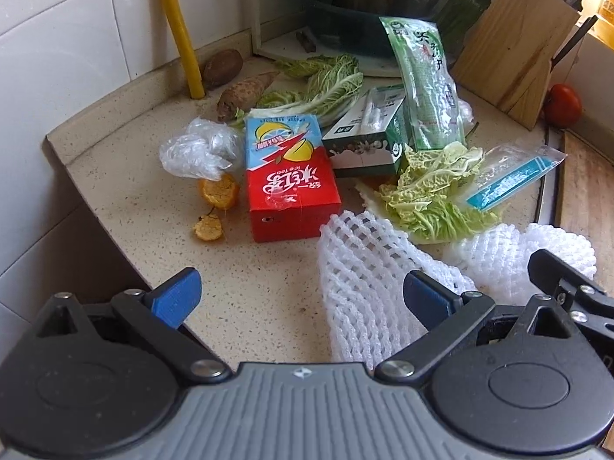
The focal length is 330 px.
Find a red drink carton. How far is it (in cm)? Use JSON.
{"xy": [286, 182], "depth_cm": 23.8}
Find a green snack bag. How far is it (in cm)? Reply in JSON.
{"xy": [425, 87], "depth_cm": 27.5}
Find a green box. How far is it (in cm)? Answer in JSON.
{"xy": [367, 139], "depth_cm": 23.2}
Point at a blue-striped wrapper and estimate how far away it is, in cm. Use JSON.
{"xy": [512, 178], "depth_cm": 23.6}
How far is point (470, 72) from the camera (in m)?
0.41
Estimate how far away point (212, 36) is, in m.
0.39
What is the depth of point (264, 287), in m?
0.22
